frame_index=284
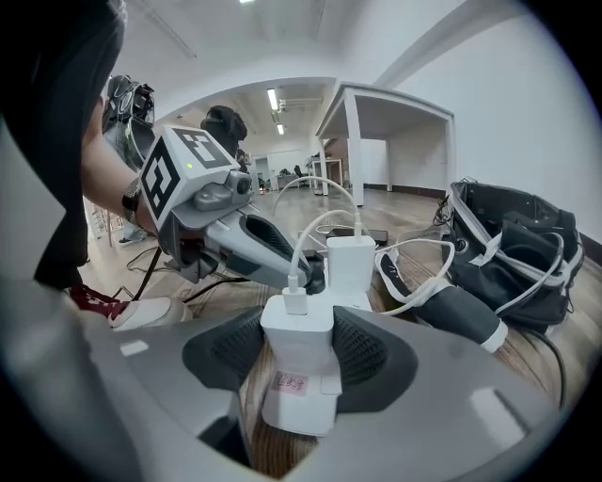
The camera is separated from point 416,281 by 20 cm.
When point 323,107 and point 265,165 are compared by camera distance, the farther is point 265,165.
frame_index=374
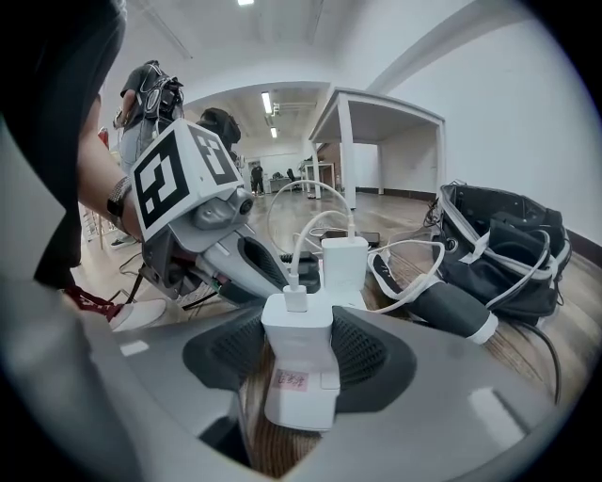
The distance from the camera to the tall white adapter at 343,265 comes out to 16 cm.
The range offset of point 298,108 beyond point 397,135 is 244 cm.
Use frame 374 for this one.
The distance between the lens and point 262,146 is 497 cm.
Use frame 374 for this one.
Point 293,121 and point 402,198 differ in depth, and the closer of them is point 402,198.
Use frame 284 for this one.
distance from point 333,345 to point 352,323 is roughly 4 cm
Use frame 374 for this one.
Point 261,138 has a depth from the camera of 485 cm.
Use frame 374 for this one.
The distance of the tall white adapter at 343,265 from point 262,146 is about 628 cm.
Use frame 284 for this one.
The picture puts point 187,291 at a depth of 23 cm.
